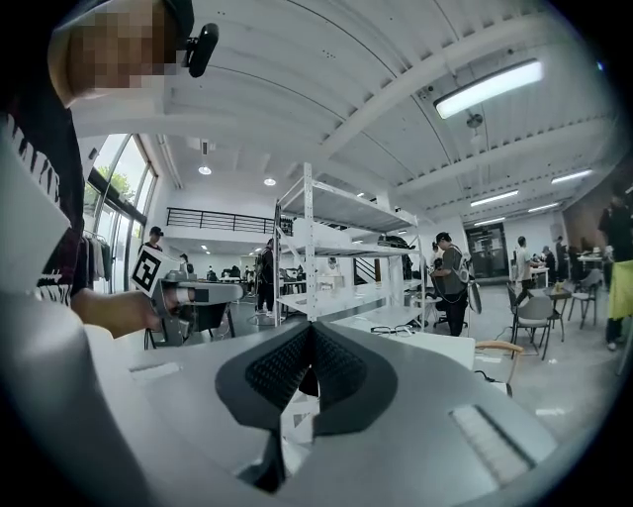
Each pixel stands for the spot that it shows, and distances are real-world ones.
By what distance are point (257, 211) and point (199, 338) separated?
6154 millimetres

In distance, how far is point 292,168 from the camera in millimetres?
5039

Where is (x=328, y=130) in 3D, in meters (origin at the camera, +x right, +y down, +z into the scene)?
(0.166, -1.486, 1.580)

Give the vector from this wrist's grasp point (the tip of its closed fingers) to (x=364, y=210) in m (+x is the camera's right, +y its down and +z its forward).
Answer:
(0.512, -0.451, 1.372)

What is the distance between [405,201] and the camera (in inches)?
127.29

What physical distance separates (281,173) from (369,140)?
4.483 metres

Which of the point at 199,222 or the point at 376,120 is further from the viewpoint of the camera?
the point at 199,222

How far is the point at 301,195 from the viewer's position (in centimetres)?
116.4

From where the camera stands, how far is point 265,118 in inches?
51.66

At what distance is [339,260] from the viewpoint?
4821mm

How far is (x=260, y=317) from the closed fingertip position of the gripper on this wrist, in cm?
333.8

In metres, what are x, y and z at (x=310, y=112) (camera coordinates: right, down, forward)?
(-0.061, -1.505, 1.308)

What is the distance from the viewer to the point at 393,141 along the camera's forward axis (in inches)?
65.97

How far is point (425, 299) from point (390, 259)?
3.074 feet

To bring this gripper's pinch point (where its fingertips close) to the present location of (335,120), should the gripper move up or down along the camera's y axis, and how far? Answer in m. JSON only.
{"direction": "up", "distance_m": 1.559}

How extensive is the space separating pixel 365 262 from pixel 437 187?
367.9cm

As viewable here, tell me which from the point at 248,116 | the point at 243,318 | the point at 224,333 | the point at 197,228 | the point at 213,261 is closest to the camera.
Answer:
the point at 248,116

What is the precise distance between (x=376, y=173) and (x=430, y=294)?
7.727 feet

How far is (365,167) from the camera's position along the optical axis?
7.632 feet

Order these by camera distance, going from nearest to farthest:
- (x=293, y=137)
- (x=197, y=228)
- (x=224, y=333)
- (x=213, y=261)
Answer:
(x=293, y=137), (x=224, y=333), (x=197, y=228), (x=213, y=261)

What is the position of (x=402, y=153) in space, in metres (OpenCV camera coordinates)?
(1.346, -1.478, 1.907)

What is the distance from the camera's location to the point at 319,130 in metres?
1.574

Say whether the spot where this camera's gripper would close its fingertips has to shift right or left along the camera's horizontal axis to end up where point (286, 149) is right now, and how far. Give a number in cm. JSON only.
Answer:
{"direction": "left", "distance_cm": 35.1}

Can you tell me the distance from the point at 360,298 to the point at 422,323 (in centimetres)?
160.3

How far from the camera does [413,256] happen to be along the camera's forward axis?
501.2 centimetres

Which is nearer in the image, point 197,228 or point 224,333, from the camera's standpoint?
point 224,333

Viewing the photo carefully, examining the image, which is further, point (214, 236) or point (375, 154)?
point (214, 236)
